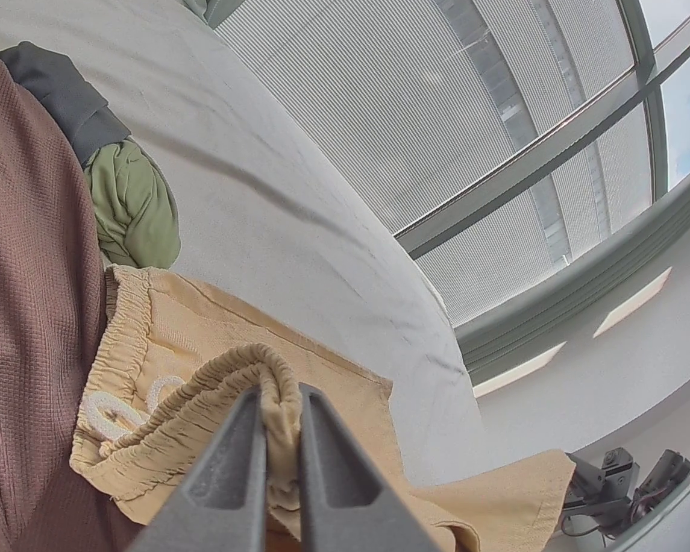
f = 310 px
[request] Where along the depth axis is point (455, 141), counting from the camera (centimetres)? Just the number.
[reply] 129.3
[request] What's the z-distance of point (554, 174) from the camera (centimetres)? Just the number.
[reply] 136.1
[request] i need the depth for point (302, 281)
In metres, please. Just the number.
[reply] 0.481
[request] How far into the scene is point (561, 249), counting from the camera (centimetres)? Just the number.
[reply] 166.5
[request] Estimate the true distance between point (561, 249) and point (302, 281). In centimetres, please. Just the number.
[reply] 177.4
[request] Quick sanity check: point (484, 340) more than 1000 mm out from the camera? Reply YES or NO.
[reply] YES
